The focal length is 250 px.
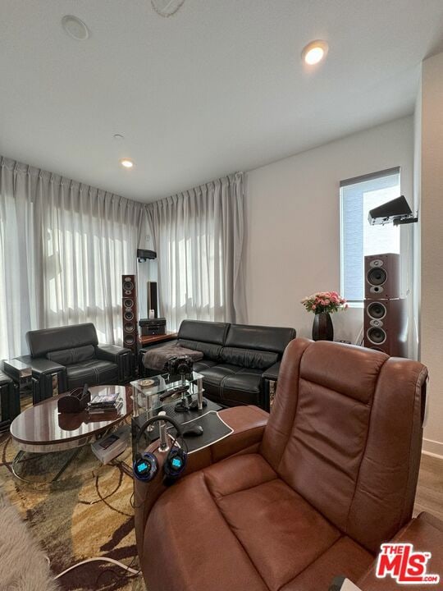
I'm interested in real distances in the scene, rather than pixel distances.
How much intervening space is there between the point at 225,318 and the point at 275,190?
1888 millimetres

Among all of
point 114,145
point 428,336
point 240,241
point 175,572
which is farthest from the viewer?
point 240,241

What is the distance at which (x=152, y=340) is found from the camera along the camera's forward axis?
3.59 m

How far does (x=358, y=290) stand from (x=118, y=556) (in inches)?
112

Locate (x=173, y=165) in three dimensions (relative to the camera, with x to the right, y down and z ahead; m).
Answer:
(-0.62, -1.68, 3.18)

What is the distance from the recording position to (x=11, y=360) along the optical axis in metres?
2.66

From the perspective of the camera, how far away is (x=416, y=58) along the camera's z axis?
173cm

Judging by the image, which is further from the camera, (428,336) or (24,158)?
(24,158)

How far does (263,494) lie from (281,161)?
3.36 m

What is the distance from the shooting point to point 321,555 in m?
0.80

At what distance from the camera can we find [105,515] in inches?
55.6

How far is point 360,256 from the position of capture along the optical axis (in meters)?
2.70

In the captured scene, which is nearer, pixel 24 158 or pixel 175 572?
pixel 175 572

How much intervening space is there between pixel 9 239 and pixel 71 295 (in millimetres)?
975

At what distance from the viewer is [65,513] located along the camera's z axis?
4.66 ft

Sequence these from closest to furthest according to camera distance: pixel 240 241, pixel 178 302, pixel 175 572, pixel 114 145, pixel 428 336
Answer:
pixel 175 572
pixel 428 336
pixel 114 145
pixel 240 241
pixel 178 302

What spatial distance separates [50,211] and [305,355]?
3.73 metres

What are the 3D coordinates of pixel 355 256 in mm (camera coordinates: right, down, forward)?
(1488, -432, 2727)

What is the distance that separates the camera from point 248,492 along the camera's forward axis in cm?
106

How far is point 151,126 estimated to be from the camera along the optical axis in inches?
94.3

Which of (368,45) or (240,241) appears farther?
(240,241)

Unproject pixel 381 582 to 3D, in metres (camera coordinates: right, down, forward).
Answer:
(0.40, 0.72, 0.62)

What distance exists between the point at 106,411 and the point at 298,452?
1.48m
